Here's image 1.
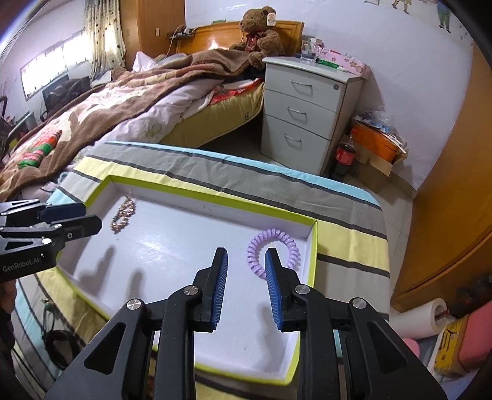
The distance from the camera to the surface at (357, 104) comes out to 86.4 cm.
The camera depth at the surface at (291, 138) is 88.9 cm.
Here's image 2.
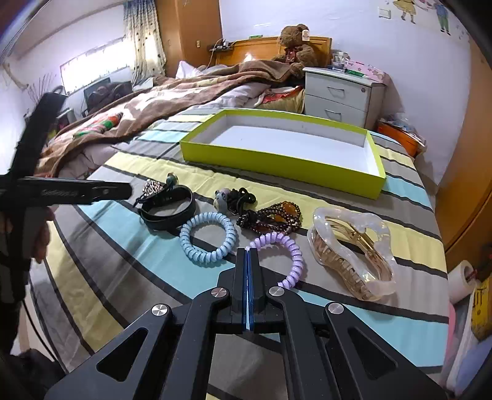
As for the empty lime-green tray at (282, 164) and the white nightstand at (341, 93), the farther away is the white nightstand.
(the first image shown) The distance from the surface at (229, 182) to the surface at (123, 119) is 58.3 cm.
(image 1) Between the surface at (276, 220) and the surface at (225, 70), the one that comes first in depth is the surface at (276, 220).
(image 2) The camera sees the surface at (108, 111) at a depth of 119.4 cm.
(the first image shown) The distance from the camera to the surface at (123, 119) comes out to 53.0 cm.
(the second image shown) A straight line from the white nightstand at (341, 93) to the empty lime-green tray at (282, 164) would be 88.3 cm long.
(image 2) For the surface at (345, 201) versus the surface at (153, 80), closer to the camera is the surface at (345, 201).
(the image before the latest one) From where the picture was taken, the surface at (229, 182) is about 24.9 cm away.
